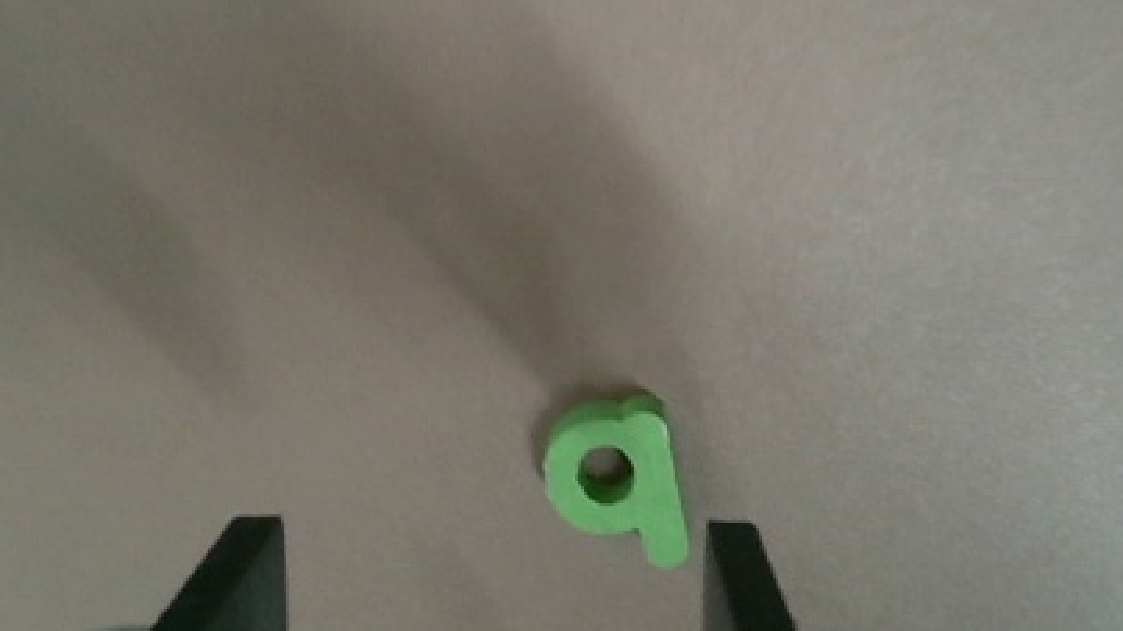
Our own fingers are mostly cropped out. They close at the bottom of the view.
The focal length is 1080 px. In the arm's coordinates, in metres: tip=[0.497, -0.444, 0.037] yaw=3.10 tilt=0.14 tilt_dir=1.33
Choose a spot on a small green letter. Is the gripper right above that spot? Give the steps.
Small green letter: pixel (635, 496)
Where the gripper would land: (511, 475)
Gap right in the picture ≈ 0.024 m
Gap up in the picture ≈ -0.001 m
Picture right, in the arm's axes = (cos(yaw), sin(yaw)) = (cos(3.10), sin(3.10)) = (-0.999, 0.042)
Picture up, in the arm's axes = (-sin(yaw), cos(yaw)) = (-0.042, -0.999)
Move = gap right × picture right + gap up × picture up = 0.024 × (-0.999, 0.042) + (-0.001) × (-0.042, -0.999) = (-0.024, 0.002) m
Goal = tip + move = (0.497, -0.444) + (-0.024, 0.002) = (0.473, -0.442) m
Length of the move = √((-0.024)² + 0.002²) = 0.024 m
Lined up (within 0.02 m)? 0.024 ≥ 0.02, so no
